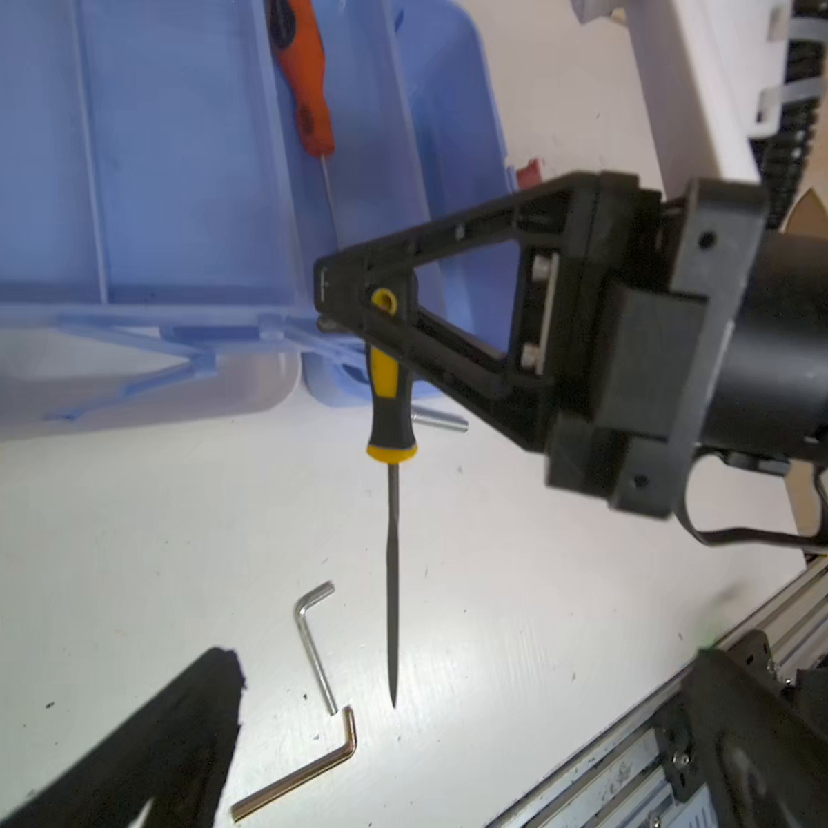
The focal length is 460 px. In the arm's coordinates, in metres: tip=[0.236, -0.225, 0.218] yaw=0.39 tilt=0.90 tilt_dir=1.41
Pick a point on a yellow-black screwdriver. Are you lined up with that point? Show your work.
Yellow-black screwdriver: at (390, 412)
Spot straight below the gripper: (259, 595)
Gap right in the picture ≈ 0.007 m
Gap up in the picture ≈ 0.066 m
Picture right, in the arm's axes = (cos(yaw), sin(yaw)) = (cos(0.39), sin(0.39)) = (0.925, 0.380)
Picture up, in the arm's axes = (-sin(yaw), cos(yaw)) = (-0.380, 0.925)
Move = gap right × picture right + gap up × picture up = 0.007 × (0.925, 0.380) + 0.066 × (-0.380, 0.925) = (-0.019, 0.064) m
Goal = tip + move = (0.236, -0.225) + (-0.019, 0.064) = (0.217, -0.161) m
Distance to move = √((-0.019)² + 0.064²) = 0.067 m
Lined up (within 0.02 m)? 0.067 ≥ 0.02, so no
